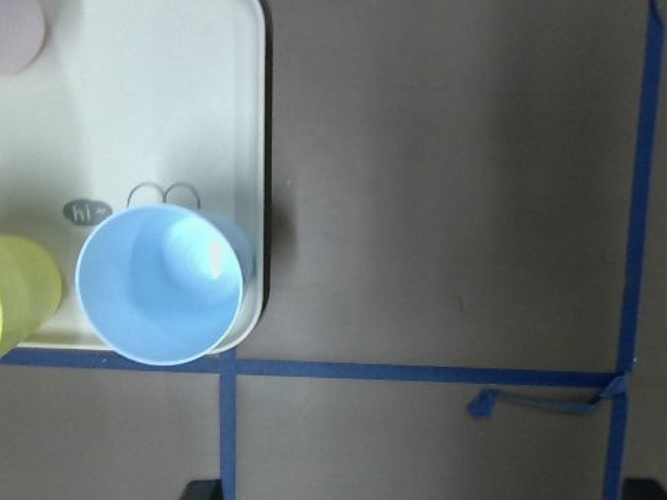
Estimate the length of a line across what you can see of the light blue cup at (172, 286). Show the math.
Actual size ≈ 8.8 cm
Opposite edges: (77, 263), (240, 304)
Size in the image = √((240 - 77)² + (304 - 263)²) = 168 px
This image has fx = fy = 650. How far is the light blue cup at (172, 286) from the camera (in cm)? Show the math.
Depth = focal length × actual size / size in the image = 650 × 8.8 / 168 = 34.0 cm
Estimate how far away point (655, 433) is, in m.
0.399
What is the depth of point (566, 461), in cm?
39.9
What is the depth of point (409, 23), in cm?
35.9
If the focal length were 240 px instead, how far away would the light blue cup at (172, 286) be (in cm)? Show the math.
Depth = focal length × actual size / size in the image = 240 × 8.8 / 168 = 12.6 cm
